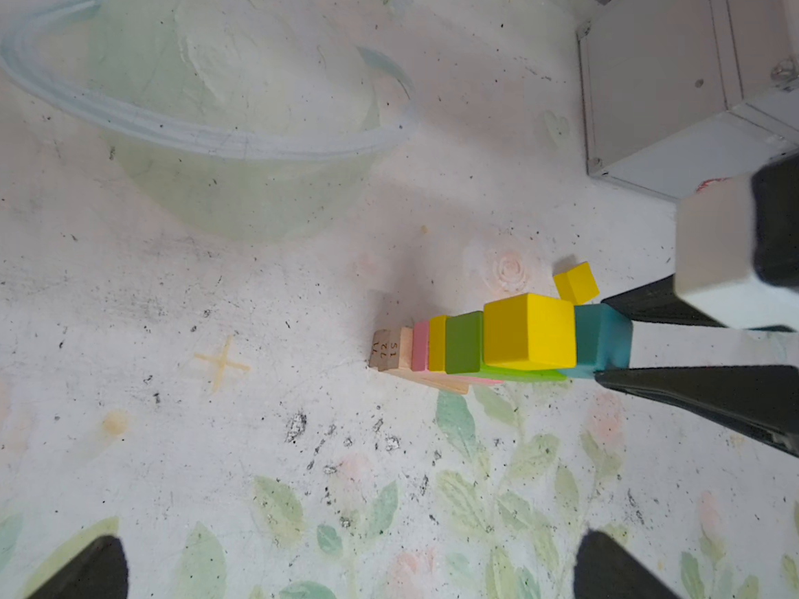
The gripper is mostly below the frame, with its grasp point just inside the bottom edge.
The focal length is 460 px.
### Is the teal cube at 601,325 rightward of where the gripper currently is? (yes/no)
Yes

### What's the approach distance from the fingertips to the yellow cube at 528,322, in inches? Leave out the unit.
4.7

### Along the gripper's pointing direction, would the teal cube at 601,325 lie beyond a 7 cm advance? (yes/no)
Yes

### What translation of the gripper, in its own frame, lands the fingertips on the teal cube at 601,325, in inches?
right by 4.8, down by 0.8, forward by 5.1

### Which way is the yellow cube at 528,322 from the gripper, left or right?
right

